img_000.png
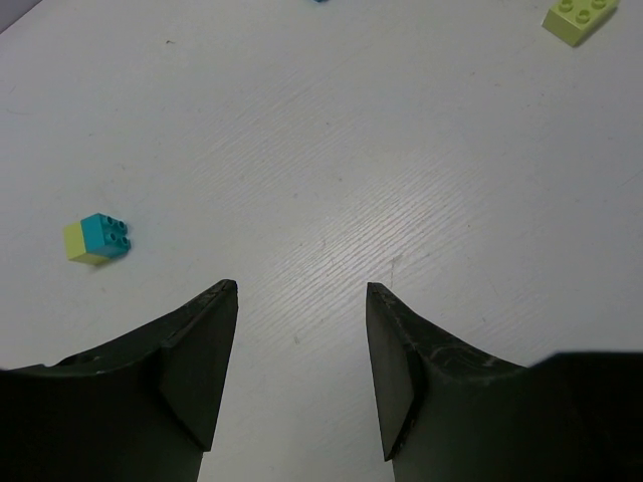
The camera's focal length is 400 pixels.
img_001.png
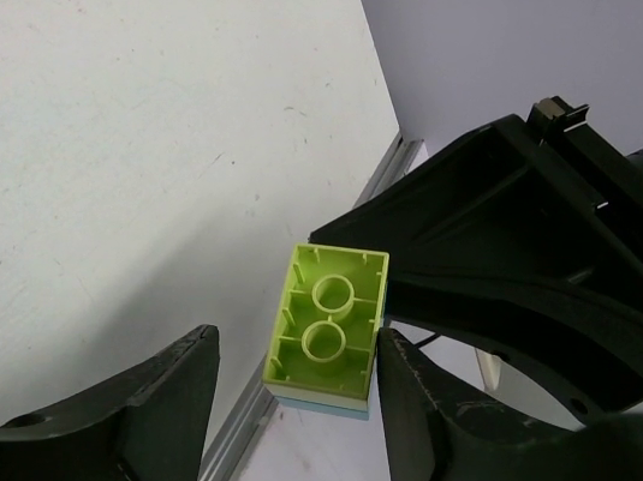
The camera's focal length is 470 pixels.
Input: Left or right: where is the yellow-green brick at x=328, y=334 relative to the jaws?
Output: Pretty sure it's right.
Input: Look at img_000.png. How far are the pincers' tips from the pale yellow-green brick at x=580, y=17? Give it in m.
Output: Estimated at 0.32 metres.
